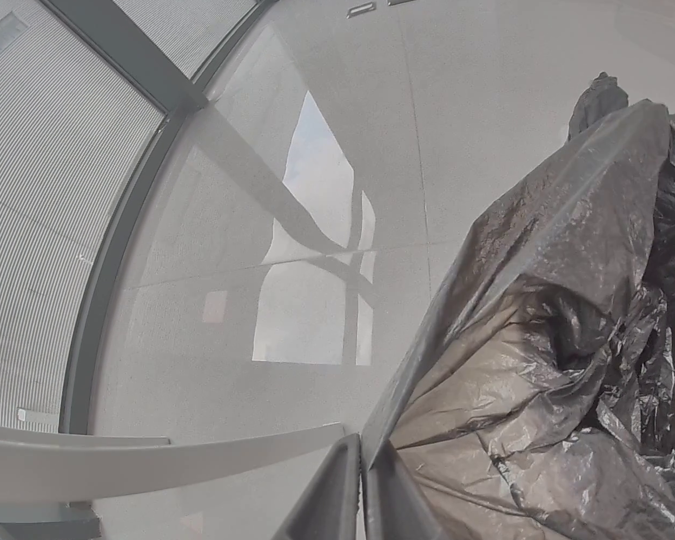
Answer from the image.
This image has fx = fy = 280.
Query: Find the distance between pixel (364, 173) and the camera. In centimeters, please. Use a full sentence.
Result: In camera coordinates, pixel (364, 173) has a depth of 48.6 centimeters.
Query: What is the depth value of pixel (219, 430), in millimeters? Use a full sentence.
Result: Relative to the camera, pixel (219, 430) sits at a depth of 396 millimeters.
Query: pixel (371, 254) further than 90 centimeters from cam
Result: no
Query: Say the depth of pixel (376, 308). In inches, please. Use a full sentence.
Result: The depth of pixel (376, 308) is 14.8 inches.
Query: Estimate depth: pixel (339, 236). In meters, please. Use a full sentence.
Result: The z-distance from the camera to pixel (339, 236) is 0.451 meters.
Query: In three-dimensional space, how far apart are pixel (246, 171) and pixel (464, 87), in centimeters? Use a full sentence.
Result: The vector from pixel (246, 171) to pixel (464, 87) has a length of 51.7 centimeters.
